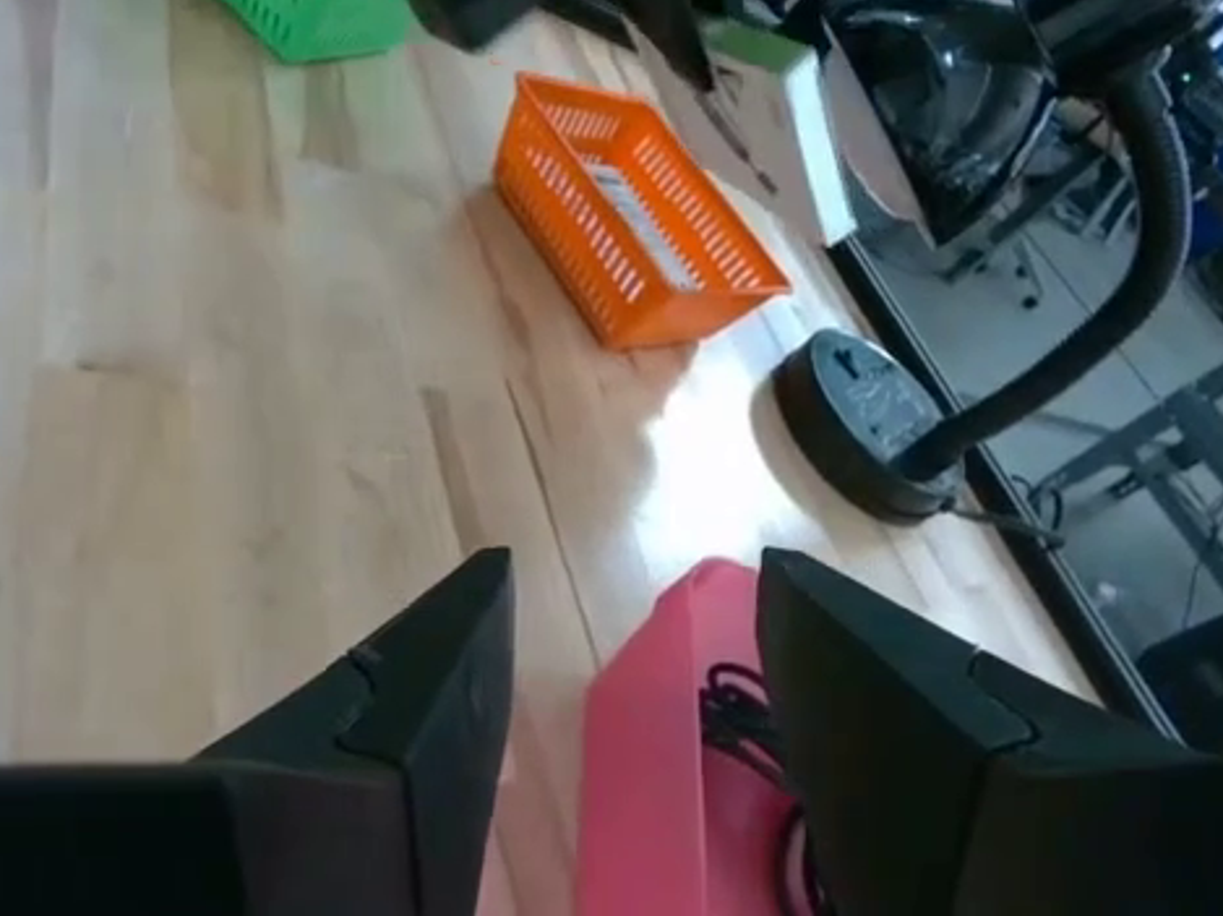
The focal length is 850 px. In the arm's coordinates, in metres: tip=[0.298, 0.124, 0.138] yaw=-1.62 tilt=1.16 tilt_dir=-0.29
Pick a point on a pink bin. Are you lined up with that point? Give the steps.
Pink bin: pixel (653, 739)
Spot straight below the gripper: (310, 893)
Error right in the image ≈ 0.080 m
Error up in the image ≈ 0.042 m
Image right, in the arm's axes = (cos(yaw), sin(yaw)) = (cos(-1.62), sin(-1.62)) = (-0.049, -0.999)
Image up, in the arm's axes = (-sin(yaw), cos(yaw)) = (0.999, -0.049)
Move = error right × image right + error up × image up = 0.080 × (-0.049, -0.999) + 0.042 × (0.999, -0.049) = (0.038, -0.082) m
New position = tip + move = (0.298, 0.124) + (0.038, -0.082) = (0.336, 0.042) m
Length of the move = √(0.038² + (-0.082)²) = 0.090 m
Lined up (within 0.02 m)? 0.090 ≥ 0.02, so no
